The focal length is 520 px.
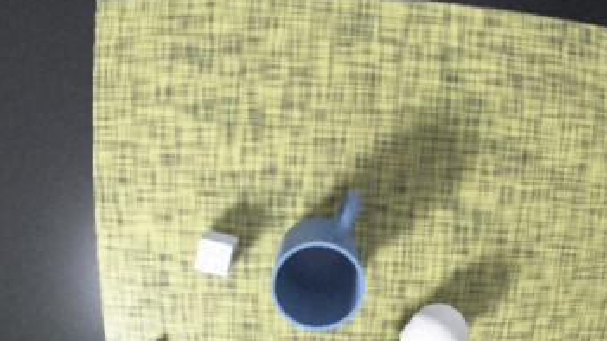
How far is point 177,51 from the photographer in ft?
1.422

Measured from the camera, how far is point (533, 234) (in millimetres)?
446

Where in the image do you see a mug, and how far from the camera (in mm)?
(319, 270), 450 mm

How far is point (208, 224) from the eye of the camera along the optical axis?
17.78 inches

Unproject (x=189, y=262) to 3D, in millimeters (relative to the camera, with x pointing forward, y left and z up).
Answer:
(456, 103, -82)

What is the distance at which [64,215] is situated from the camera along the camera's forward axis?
132.3 centimetres

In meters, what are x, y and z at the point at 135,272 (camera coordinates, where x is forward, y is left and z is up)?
(0.459, 0.156, -0.093)

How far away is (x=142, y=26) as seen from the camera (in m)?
0.431

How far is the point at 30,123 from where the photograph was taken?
4.244 ft

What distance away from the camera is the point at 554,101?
430 mm

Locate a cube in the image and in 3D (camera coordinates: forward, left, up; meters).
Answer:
(215, 253), at (0.426, 0.074, -0.069)

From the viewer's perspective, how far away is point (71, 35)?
126.2 centimetres

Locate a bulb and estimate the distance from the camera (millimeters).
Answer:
(426,338), 410 millimeters

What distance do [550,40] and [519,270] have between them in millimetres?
215
